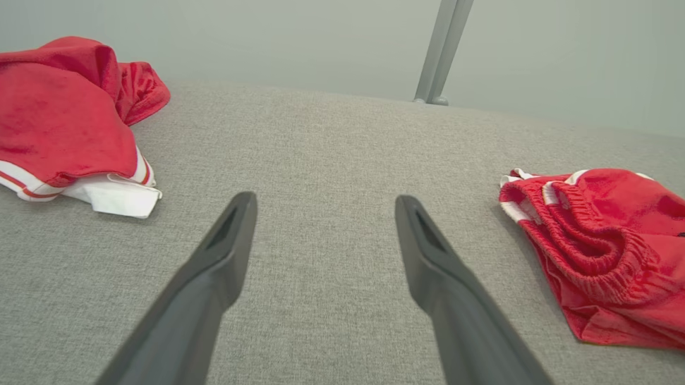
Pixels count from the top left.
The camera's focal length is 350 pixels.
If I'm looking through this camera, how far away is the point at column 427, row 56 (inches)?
about 28.6 inches
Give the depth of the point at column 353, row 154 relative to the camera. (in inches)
about 12.7 inches
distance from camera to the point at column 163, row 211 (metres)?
about 0.237 metres
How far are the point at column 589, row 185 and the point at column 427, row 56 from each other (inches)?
about 21.0 inches
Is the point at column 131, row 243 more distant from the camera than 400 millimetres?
no
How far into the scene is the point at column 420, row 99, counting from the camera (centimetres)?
about 78.2 centimetres
